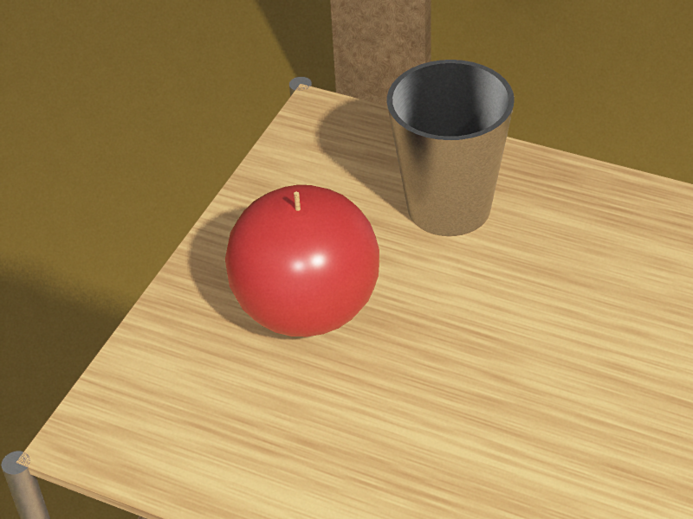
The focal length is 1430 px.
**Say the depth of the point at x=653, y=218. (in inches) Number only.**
30

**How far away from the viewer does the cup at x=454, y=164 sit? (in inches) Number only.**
28

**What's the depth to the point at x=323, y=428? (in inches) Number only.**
27

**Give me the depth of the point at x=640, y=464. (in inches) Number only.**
26

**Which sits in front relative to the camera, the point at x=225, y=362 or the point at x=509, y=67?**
point at x=225, y=362

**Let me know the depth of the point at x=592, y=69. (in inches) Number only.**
109

